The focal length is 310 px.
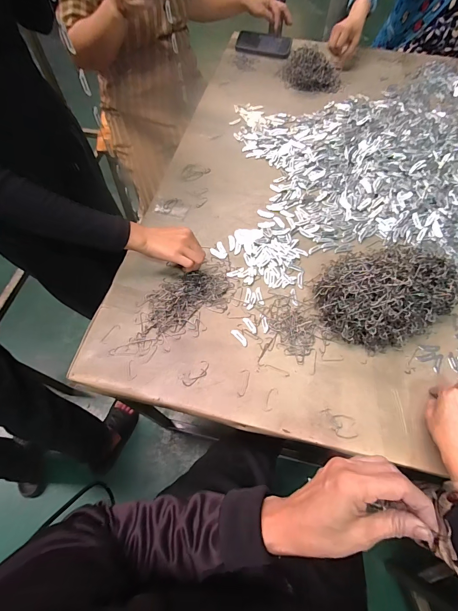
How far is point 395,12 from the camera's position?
1108 mm

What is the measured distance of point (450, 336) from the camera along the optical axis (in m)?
0.533

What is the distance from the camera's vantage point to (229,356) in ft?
1.702

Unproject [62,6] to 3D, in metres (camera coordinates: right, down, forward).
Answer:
(-0.377, -0.675, 0.694)

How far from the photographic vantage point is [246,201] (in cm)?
68.7

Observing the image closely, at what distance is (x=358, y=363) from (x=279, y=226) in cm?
31.6

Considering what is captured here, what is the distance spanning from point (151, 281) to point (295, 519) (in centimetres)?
45.0

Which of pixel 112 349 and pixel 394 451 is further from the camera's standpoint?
pixel 112 349

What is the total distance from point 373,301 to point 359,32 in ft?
2.929

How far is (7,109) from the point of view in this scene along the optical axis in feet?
1.692

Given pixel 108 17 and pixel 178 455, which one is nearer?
pixel 108 17

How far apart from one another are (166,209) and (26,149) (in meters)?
0.266

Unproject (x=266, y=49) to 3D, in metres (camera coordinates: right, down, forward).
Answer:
(0.118, -0.816, 0.981)

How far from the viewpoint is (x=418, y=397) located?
0.485 meters

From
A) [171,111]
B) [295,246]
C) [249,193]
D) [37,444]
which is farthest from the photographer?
[37,444]

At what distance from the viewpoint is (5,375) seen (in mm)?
616

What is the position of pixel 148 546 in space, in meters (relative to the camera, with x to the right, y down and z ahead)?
(-0.075, 0.224, 0.286)

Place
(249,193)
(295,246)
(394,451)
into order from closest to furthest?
(394,451), (295,246), (249,193)

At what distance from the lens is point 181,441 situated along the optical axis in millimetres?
1168

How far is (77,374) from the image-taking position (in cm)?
50.2

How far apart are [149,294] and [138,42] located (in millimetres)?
706

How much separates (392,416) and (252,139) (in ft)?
2.276
